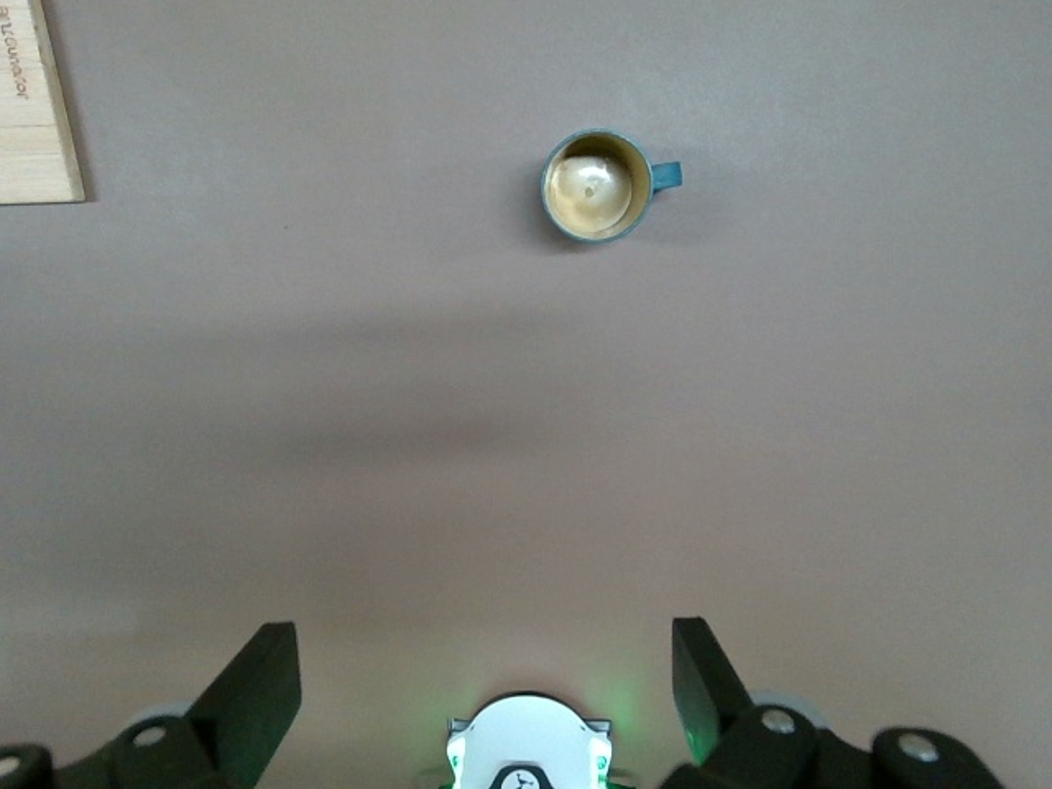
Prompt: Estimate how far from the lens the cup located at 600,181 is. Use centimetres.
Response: ~55.7 centimetres

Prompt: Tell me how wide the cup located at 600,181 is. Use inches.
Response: ~3.6 inches

